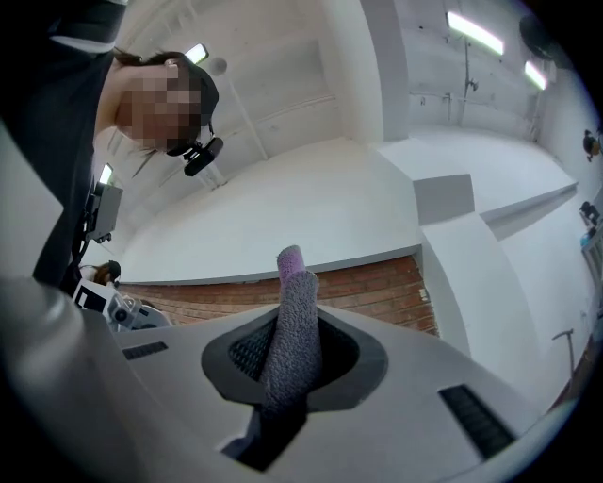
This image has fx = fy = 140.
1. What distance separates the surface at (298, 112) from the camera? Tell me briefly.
Its depth is about 142.1 centimetres.
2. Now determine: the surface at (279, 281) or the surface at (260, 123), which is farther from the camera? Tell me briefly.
The surface at (260, 123) is farther.
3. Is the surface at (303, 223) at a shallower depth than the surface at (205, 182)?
Yes.
